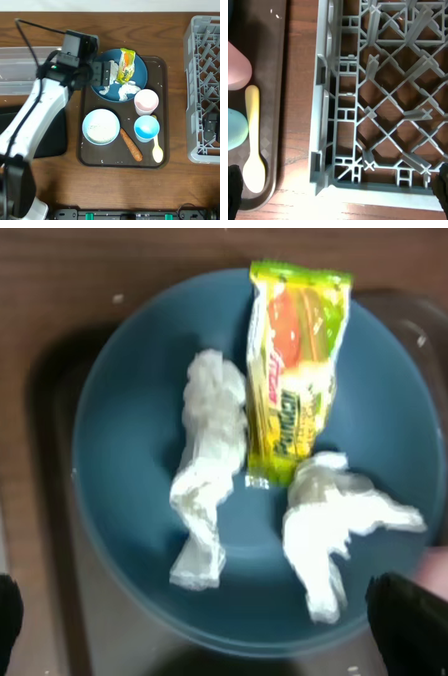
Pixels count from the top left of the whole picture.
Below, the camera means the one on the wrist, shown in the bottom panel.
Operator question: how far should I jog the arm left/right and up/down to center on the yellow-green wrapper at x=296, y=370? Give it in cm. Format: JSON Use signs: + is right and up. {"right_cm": 6, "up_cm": 1}
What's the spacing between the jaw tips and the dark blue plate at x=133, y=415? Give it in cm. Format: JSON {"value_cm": 16}
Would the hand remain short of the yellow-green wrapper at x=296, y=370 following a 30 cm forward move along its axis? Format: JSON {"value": false}
